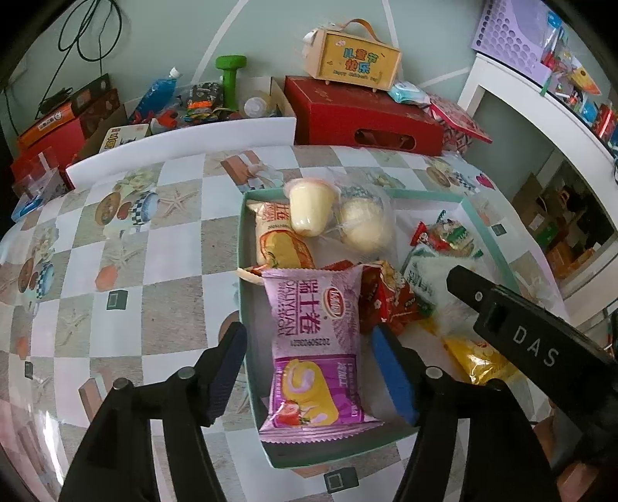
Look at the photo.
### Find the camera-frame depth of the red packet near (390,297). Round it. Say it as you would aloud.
Fifteen centimetres.

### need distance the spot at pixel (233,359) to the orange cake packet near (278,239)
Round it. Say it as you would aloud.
Ten centimetres.

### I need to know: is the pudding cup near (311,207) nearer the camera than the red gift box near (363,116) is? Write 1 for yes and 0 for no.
1

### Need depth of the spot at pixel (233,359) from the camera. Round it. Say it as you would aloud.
Nine centimetres.

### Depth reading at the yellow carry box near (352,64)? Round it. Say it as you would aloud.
Thirty-nine centimetres.

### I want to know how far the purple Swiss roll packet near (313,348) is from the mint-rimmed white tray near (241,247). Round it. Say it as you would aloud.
Eleven centimetres.

